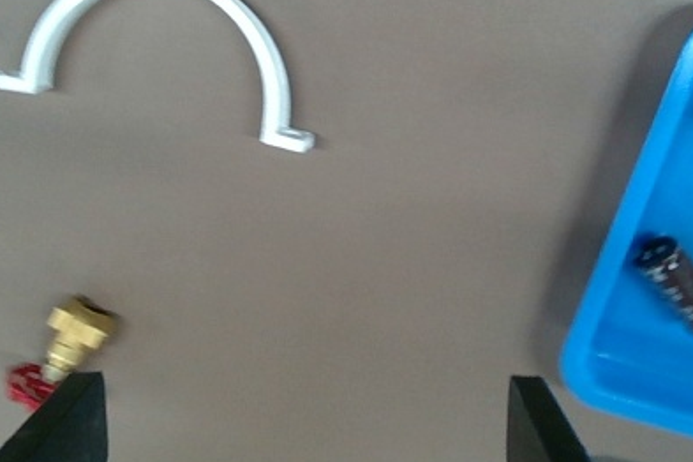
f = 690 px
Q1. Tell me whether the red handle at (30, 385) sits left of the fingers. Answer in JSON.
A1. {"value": true}

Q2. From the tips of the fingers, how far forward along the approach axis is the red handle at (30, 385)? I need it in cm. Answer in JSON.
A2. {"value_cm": 28.9}

